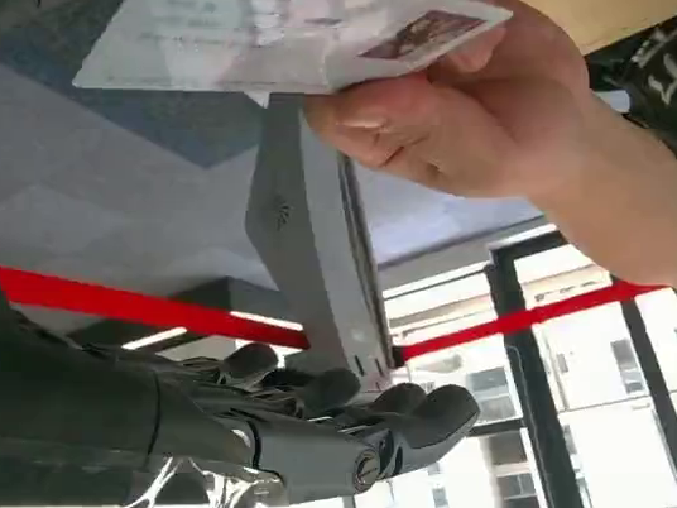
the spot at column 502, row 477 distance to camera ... 121.9in
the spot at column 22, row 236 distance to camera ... 94.1in
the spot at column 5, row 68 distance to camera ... 57.6in
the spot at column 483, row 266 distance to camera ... 133.5in
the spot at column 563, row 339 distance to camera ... 124.0in
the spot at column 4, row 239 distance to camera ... 93.7in
